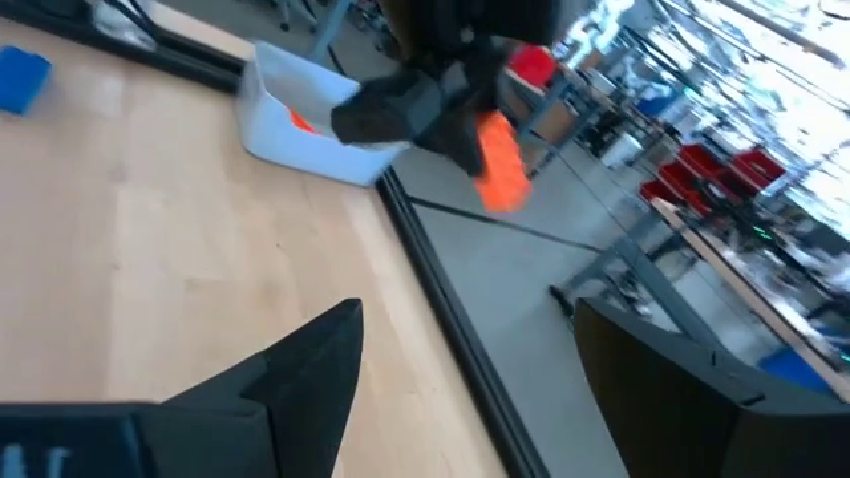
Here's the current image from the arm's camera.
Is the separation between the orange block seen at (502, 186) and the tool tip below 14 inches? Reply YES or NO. YES.
